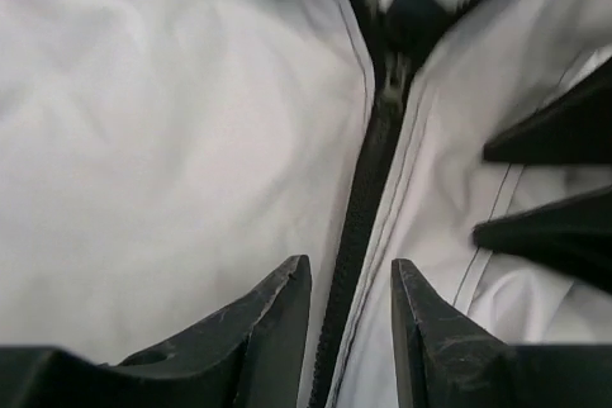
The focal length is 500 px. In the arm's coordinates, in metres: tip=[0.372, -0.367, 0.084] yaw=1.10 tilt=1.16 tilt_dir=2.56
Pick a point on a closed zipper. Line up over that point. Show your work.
Closed zipper: at (364, 184)
Going straight down, the gripper lands at: (323, 288)
Error right in the picture ≈ 0.015 m
Error up in the picture ≈ 0.043 m
Picture right, in the arm's axes = (cos(yaw), sin(yaw)) = (cos(1.10), sin(1.10)) = (0.454, 0.891)
Picture up, in the arm's axes = (-sin(yaw), cos(yaw)) = (-0.891, 0.454)
Move = error right · picture right + error up · picture up = 0.015 · (0.454, 0.891) + 0.043 · (-0.891, 0.454) = (-0.032, 0.033) m
Goal = tip + move = (0.372, -0.367) + (-0.032, 0.033) = (0.340, -0.334) m
Distance to move = √((-0.032)² + 0.033²) = 0.046 m
Already lined up (within 0.02 m)? 0.046 ≥ 0.02, so no
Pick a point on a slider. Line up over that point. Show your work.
Slider: at (389, 76)
Going straight down, the gripper lands at: (323, 288)
Error right in the picture ≈ 0.025 m
Error up in the picture ≈ 0.090 m
Picture right, in the arm's axes = (cos(yaw), sin(yaw)) = (cos(1.10), sin(1.10)) = (0.454, 0.891)
Picture up, in the arm's axes = (-sin(yaw), cos(yaw)) = (-0.891, 0.454)
Move = error right · picture right + error up · picture up = 0.025 · (0.454, 0.891) + 0.090 · (-0.891, 0.454) = (-0.069, 0.063) m
Goal = tip + move = (0.372, -0.367) + (-0.069, 0.063) = (0.303, -0.304) m
Distance to move = √((-0.069)² + 0.063²) = 0.093 m
Already lined up (within 0.02 m)? 0.093 ≥ 0.02, so no
